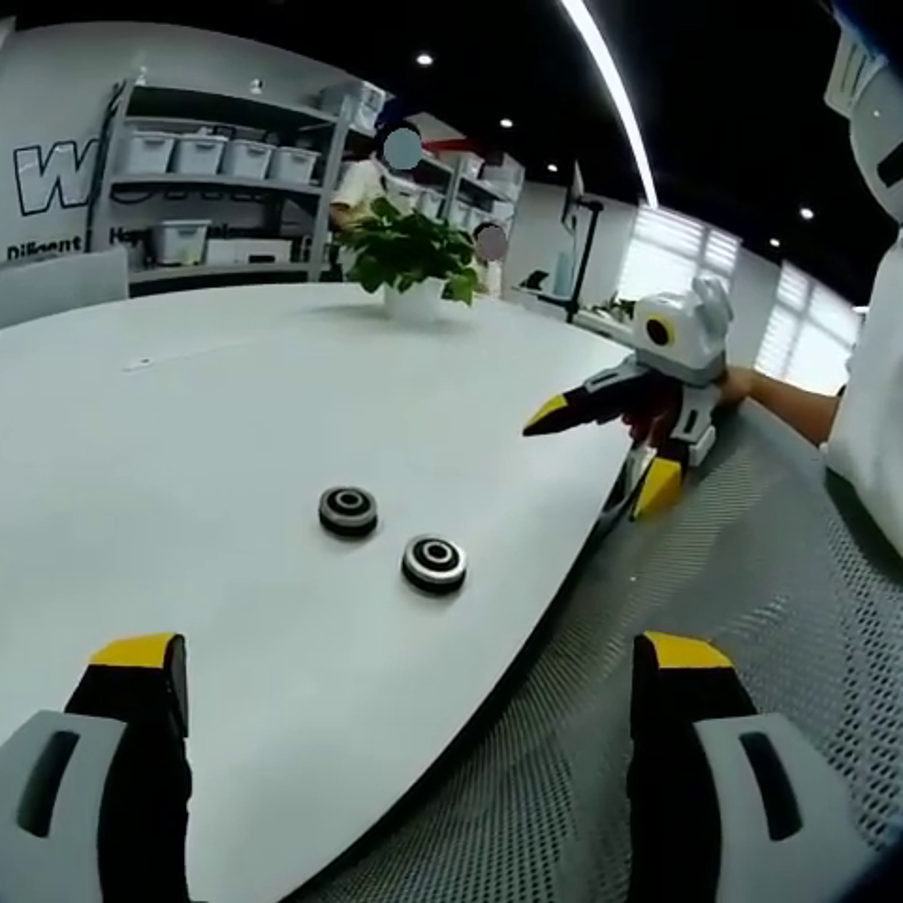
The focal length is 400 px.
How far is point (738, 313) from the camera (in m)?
3.838
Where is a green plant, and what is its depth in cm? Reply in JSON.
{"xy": [403, 249], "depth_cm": 82.5}
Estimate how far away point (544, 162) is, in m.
4.240
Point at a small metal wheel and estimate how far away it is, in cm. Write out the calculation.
Pixel: (348, 508)
Edge pixels: (318, 512), (377, 512)
Size in pixels = 377 - 318 = 59 px
Actual size ≈ 4.1 cm
Depth = focal length * actual size / size in pixels = 400 * 4.1 / 59 = 27.8 cm
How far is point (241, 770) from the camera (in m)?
0.125
